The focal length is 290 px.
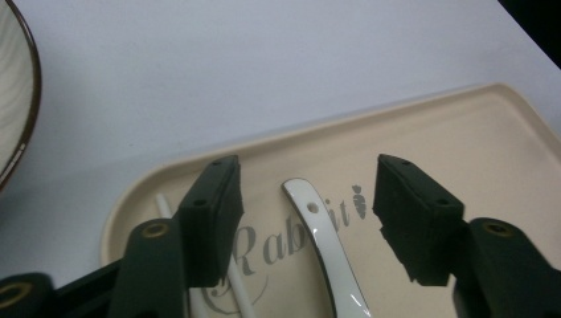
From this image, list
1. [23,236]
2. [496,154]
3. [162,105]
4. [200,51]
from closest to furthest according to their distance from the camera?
[23,236] → [162,105] → [200,51] → [496,154]

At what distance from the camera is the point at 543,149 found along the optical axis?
281 mm

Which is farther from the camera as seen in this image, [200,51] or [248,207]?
[200,51]

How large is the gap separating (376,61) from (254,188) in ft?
0.563

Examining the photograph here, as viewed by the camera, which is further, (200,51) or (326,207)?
(200,51)

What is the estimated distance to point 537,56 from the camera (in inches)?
15.92

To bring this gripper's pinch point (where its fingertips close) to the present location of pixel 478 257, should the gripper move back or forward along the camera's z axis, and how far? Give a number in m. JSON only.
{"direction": "back", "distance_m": 0.053}

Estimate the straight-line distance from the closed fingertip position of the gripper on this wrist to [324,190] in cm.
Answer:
5.2

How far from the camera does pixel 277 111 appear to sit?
18.1cm

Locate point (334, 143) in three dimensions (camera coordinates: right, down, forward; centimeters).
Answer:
(3.3, -1.0, 17.9)

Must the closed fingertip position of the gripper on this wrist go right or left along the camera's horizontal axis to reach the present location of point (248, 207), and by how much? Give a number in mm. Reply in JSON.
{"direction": "left", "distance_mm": 26}

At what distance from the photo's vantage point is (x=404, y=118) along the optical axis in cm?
21.7

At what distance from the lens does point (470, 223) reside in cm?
6.9

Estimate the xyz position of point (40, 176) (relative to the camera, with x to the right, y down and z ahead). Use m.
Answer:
(-0.100, 0.007, 0.118)

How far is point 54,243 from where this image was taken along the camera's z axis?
10.9 centimetres

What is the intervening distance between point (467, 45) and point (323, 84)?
239 mm

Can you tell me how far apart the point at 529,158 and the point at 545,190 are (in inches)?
1.24

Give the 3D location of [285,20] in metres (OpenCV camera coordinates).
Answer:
(0.003, -0.109, 0.225)

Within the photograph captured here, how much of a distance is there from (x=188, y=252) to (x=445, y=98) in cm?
24.6

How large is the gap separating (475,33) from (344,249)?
0.361 m

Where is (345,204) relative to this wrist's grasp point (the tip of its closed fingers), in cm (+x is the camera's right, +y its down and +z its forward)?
(2.7, 1.8, 5.0)

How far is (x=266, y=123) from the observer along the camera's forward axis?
6.82 inches

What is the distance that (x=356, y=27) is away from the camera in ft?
0.852

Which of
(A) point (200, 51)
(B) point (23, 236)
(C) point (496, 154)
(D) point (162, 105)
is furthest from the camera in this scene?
(C) point (496, 154)

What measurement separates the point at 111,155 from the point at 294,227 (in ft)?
0.306

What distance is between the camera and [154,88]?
155 millimetres

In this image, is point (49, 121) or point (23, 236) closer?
point (23, 236)
